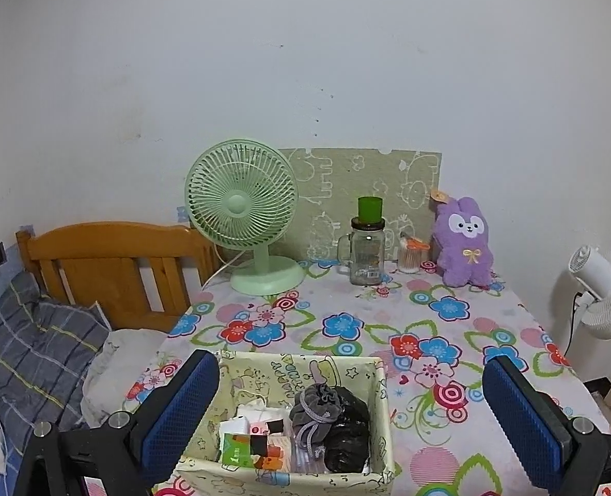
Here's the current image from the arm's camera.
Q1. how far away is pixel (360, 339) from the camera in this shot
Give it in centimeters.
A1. Roughly 51.3 centimeters.

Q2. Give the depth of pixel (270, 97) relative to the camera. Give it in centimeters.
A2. Roughly 69.9 centimeters.

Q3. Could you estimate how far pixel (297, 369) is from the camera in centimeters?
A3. Roughly 34.3 centimeters.

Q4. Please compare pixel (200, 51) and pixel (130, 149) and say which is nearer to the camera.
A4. Pixel (200, 51).

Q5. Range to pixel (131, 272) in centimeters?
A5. Roughly 88.7 centimeters.

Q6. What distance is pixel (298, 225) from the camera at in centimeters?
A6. Roughly 81.1 centimeters.

